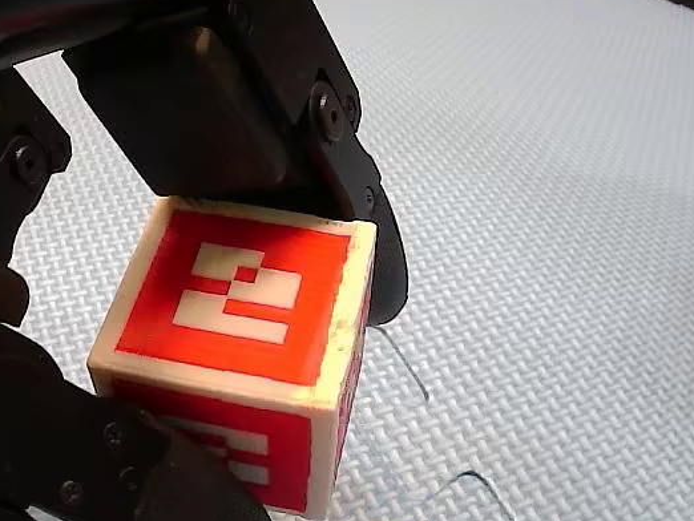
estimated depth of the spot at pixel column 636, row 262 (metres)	0.298
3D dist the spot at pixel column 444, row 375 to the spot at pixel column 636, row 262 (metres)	0.102
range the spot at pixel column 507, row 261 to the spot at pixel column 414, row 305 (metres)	0.044
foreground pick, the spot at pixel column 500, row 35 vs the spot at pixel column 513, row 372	spot at pixel column 513, row 372
